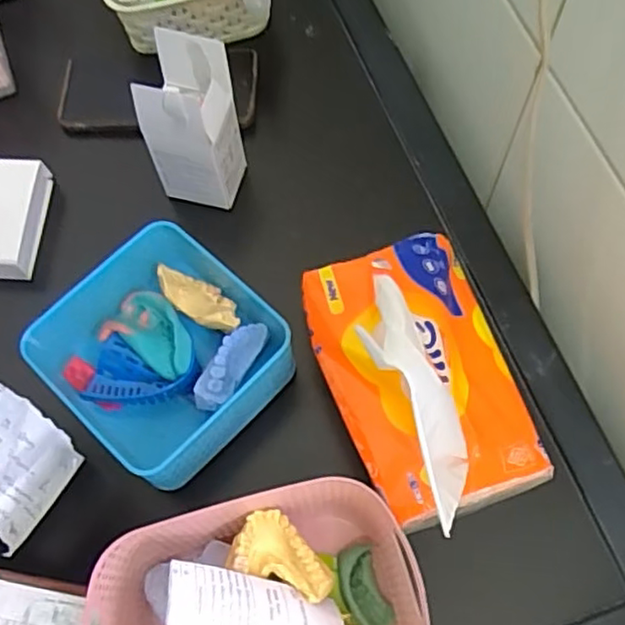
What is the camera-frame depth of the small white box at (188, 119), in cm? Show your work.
Edges: (170, 29), (202, 205)
Real span parallel to the image plane ≈ 13.0 cm
Apparent span = √((202 − 170)² + (205 − 29)²) = 179 px
Focal length ≈ 660 px
Depth = focal length × real span / apparent span = 660 × 13.0 / 179 = 47.9 cm
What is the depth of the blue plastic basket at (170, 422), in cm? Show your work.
Edges: (86, 276), (241, 431)
Real span parallel to the image plane ≈ 14.8 cm
Apparent span = √((241 − 86)² + (431 − 276)²) = 219 px
Depth = focal length × real span / apparent span = 660 × 14.8 / 219 = 44.6 cm
